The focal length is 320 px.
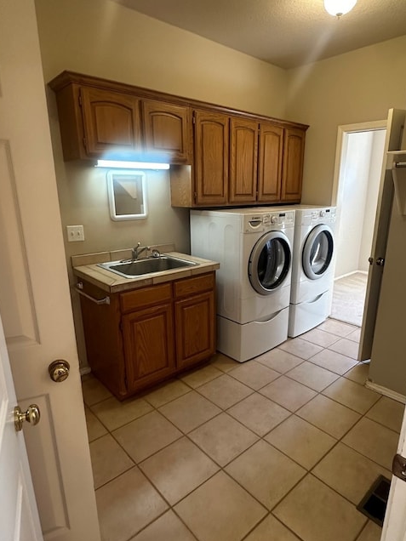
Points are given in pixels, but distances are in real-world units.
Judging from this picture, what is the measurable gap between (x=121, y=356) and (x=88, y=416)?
1.52ft

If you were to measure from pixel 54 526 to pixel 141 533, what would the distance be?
0.42 metres

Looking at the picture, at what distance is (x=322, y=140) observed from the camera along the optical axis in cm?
335

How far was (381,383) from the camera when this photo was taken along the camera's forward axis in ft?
7.62

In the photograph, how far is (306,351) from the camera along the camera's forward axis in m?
2.93

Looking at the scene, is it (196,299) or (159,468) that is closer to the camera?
(159,468)

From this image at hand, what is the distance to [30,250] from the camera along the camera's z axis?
3.16ft

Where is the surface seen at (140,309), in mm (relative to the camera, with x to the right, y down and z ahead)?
(-414, 266, 2195)

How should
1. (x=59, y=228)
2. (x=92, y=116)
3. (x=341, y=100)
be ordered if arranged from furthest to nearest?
(x=341, y=100) > (x=92, y=116) > (x=59, y=228)

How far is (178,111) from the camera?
246cm

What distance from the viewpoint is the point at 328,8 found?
6.88 ft

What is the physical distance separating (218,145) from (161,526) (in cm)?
257

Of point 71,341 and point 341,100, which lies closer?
point 71,341

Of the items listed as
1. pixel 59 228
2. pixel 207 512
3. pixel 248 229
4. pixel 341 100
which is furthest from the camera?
pixel 341 100

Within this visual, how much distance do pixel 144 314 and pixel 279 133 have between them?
223cm

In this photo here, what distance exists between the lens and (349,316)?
12.1 feet

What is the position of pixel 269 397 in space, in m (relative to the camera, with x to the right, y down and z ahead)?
(0.49, 0.93, 2.30)

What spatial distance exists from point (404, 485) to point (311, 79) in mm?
3731

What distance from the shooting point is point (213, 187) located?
277cm

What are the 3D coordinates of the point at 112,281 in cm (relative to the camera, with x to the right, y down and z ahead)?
(-56, 8, 206)

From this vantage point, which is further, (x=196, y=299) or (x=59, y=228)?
(x=196, y=299)

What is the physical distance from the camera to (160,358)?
93.4 inches

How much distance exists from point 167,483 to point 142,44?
298cm
